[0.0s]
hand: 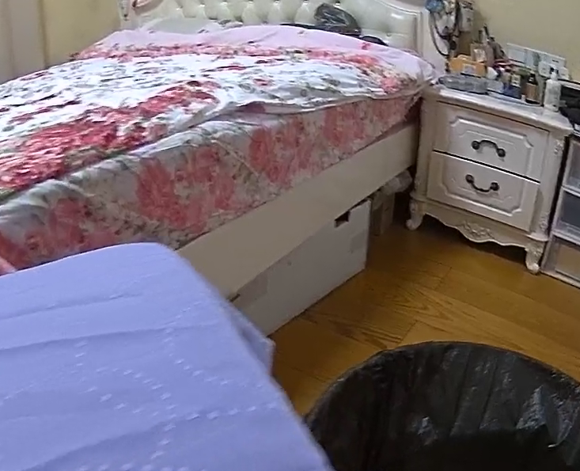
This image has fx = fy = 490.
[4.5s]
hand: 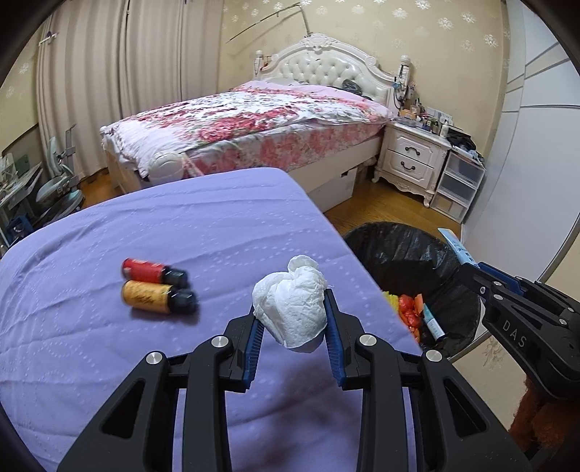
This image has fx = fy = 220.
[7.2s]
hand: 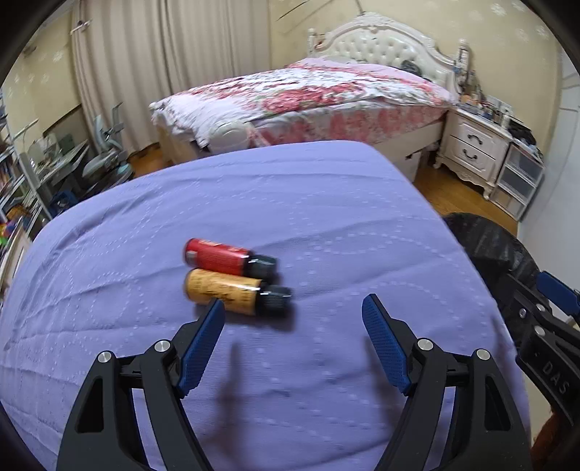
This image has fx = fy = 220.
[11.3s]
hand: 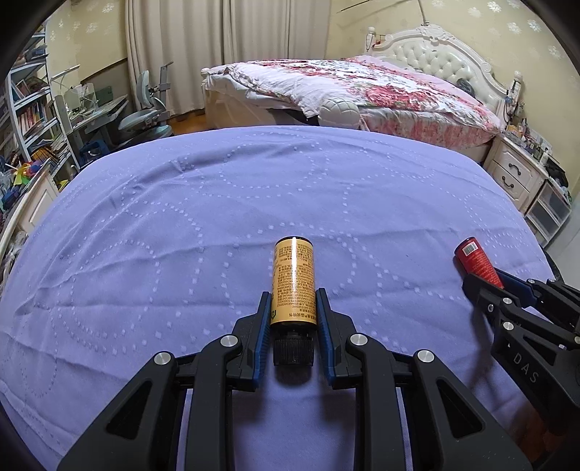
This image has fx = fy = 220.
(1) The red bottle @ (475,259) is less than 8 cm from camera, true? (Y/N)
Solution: N.
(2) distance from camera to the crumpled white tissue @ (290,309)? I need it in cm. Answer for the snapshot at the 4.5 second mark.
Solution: 8.9 cm.
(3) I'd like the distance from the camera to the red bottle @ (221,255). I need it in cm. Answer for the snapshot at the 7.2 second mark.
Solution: 14.7 cm.
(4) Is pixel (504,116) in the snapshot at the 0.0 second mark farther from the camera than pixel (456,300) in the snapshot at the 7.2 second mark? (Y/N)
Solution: Y.
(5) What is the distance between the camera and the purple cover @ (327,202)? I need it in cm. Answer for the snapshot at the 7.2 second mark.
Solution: 20.8 cm.
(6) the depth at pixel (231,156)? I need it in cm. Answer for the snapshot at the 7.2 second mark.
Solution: 29.9 cm.
